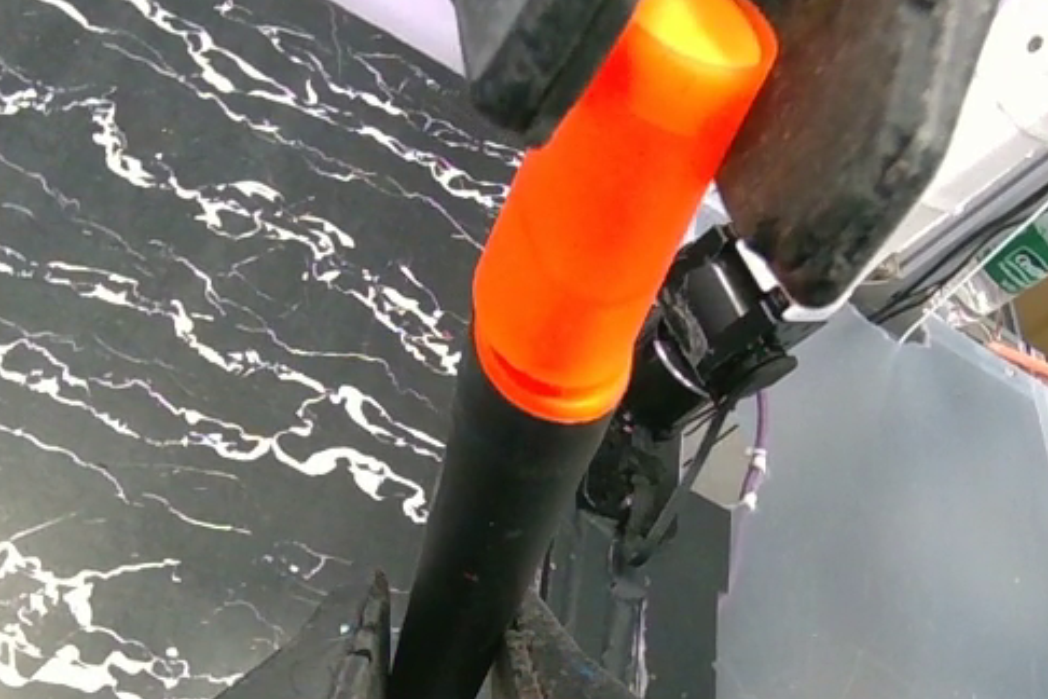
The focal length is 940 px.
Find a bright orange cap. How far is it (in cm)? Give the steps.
Position in the image: (609, 188)
Edges: (531, 153), (686, 224)
Apparent size = sqrt((686 - 531)^2 + (224 - 153)^2) = 170 px
True size ≈ 1.3 cm
Distance from the camera = focal length * true size / apparent size = 940 * 1.3 / 170 = 7.2 cm
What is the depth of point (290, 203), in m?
0.571
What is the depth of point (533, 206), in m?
0.074
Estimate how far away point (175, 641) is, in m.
0.416
